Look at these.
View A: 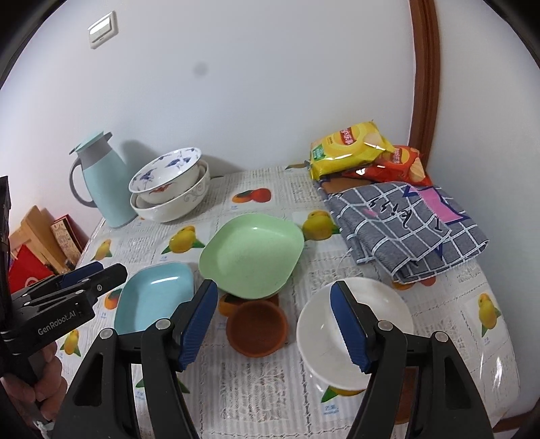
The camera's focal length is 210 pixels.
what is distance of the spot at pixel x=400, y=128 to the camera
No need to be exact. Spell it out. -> Forty-seven centimetres.
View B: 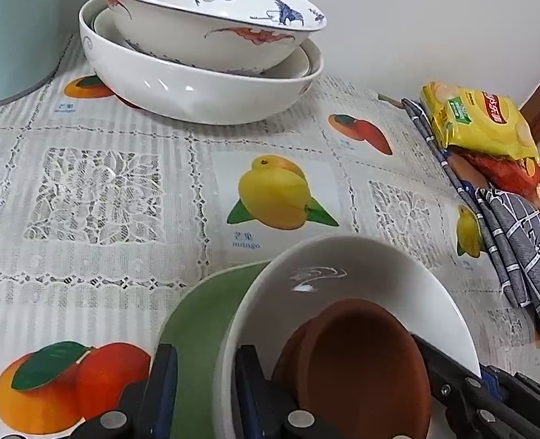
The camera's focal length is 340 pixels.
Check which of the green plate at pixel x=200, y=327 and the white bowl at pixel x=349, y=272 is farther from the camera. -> The white bowl.
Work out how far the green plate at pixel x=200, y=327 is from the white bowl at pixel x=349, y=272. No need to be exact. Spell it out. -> Seven centimetres.
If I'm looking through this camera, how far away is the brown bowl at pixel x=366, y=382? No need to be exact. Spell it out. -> Thirteen centimetres.
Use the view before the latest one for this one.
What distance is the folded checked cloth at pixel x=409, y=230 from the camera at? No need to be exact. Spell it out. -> Twenty-eight centimetres.
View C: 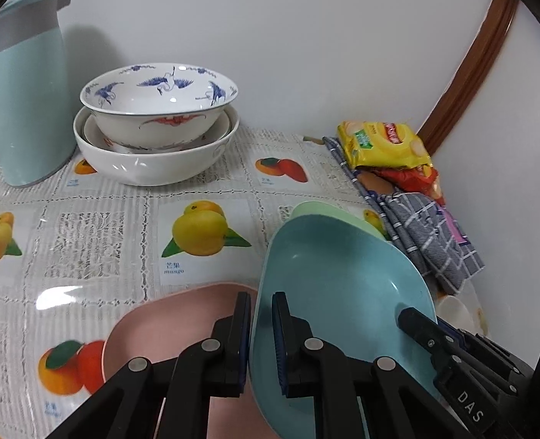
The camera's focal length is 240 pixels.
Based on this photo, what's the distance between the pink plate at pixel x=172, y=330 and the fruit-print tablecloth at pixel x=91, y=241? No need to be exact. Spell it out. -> Twelve centimetres.
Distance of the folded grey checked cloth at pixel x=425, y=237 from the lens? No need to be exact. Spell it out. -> Twenty-nine centimetres.
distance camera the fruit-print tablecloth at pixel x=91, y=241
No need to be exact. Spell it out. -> Seventeen centimetres.
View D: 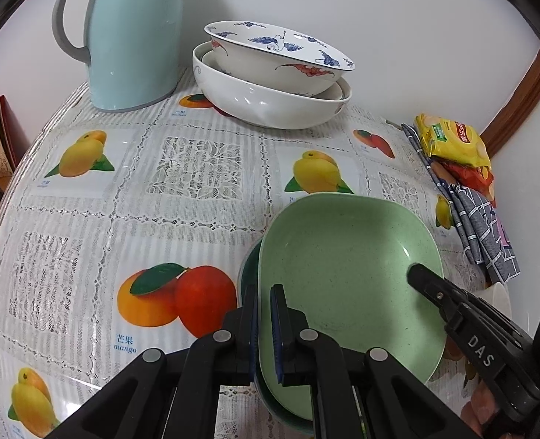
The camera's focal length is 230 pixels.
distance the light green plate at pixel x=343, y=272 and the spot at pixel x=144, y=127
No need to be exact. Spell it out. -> Twenty-four centimetres.
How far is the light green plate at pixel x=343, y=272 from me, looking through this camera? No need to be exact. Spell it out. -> Sixteen centimetres.
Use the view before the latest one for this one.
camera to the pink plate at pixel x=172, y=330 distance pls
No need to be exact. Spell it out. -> Fifteen centimetres.
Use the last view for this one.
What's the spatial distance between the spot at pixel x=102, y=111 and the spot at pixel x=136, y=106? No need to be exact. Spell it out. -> Five centimetres.
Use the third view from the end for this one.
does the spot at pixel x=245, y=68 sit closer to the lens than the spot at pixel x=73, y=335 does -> No.
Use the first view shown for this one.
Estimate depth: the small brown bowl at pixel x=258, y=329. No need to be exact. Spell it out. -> Twenty-three centimetres.
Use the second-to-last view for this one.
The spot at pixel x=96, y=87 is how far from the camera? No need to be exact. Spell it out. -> Nineteen centimetres.
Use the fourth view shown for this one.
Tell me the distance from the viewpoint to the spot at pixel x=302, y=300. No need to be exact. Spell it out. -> Fourteen centimetres.
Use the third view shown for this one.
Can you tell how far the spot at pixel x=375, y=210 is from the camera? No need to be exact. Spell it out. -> Thirty-six centimetres.
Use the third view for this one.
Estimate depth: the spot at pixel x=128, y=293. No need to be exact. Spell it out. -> Sixteen centimetres.
